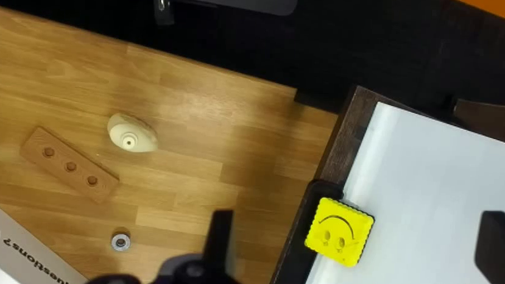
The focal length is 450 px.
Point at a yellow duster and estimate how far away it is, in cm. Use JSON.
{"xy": [339, 231], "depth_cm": 41.3}
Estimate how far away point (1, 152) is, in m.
0.54
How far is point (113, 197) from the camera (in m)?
0.59
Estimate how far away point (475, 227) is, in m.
0.37
